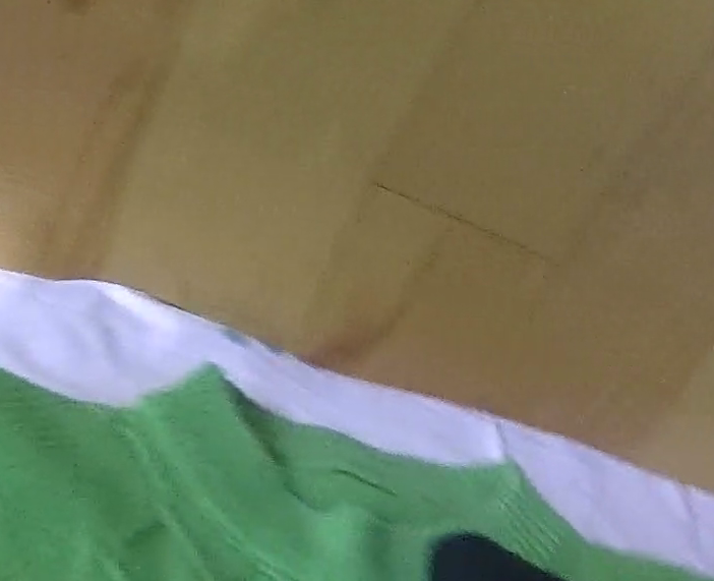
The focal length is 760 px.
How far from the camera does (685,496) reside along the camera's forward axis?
0.356 meters

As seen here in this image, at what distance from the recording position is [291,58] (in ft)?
0.839

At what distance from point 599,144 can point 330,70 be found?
10.4 cm

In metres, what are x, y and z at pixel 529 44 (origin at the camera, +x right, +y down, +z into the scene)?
(0.060, -0.089, 0.256)

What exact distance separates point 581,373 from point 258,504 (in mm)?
183

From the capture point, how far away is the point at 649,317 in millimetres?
316

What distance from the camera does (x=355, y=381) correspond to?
1.012 ft

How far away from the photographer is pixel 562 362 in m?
0.324

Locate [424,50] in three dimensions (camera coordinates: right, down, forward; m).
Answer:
(0.023, -0.085, 0.256)

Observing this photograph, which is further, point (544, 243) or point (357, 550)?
point (544, 243)

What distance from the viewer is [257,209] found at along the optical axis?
0.283 m

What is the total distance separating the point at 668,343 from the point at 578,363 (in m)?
0.044

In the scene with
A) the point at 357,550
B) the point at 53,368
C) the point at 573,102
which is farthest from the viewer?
the point at 573,102

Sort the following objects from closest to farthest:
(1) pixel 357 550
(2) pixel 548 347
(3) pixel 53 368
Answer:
(1) pixel 357 550, (3) pixel 53 368, (2) pixel 548 347

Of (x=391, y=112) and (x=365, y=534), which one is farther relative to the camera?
(x=391, y=112)

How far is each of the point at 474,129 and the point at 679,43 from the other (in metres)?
0.085

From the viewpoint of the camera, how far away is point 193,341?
0.276 m

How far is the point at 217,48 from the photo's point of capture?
9.91 inches

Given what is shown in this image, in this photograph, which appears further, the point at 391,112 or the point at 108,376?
the point at 391,112

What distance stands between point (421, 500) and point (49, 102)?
0.190 metres

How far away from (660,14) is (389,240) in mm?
135

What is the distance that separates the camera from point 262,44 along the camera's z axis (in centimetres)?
25.2

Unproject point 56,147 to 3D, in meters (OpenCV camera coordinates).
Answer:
(-0.110, -0.057, 0.263)
